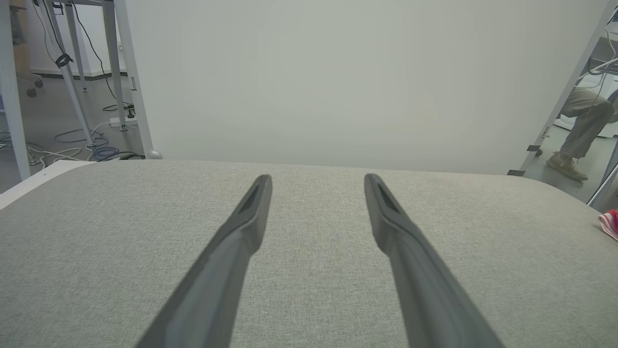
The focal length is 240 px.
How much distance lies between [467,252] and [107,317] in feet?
1.287

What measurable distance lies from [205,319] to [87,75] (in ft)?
10.154

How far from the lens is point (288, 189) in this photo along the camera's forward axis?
38.2cm

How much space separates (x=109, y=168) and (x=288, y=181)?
12.71 inches

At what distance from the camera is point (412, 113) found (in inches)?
26.43

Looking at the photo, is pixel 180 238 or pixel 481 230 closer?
pixel 180 238

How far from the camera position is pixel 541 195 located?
485 millimetres

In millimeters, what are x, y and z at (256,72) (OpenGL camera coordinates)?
(-134, 240, -610)

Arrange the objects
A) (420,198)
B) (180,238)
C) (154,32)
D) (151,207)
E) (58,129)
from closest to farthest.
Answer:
(180,238)
(151,207)
(420,198)
(154,32)
(58,129)

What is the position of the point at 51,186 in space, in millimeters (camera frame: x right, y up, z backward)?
(-411, -34, -357)

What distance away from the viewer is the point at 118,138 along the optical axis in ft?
4.284

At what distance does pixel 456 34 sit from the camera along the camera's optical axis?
1.877ft

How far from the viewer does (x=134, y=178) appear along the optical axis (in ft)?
1.257

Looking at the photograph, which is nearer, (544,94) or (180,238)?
(180,238)

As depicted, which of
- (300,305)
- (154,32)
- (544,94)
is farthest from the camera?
(544,94)

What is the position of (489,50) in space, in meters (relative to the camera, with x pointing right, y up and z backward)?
(0.466, 0.294, -0.591)

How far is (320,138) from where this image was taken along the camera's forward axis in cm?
70.4

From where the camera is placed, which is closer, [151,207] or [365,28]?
[151,207]

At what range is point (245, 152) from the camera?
0.722 m

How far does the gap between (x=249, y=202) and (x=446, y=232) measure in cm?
33.2

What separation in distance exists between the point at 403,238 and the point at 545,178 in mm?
2137

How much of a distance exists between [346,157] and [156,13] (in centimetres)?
61.4

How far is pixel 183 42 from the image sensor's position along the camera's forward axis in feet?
1.874
